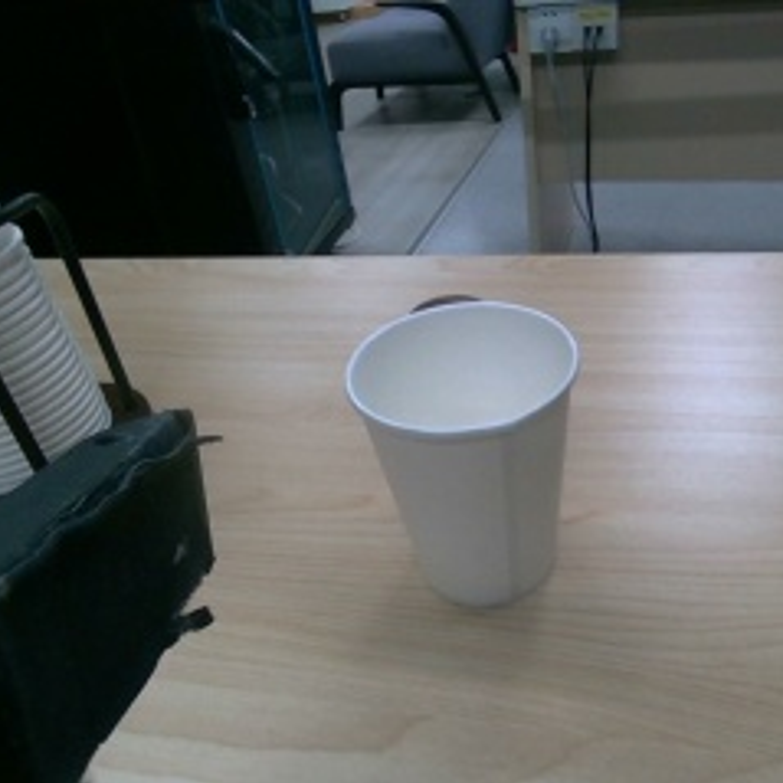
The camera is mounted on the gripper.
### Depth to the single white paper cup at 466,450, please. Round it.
Maybe 21 cm.

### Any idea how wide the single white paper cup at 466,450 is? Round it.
6 cm

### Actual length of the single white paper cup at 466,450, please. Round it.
I'd guess 10 cm.

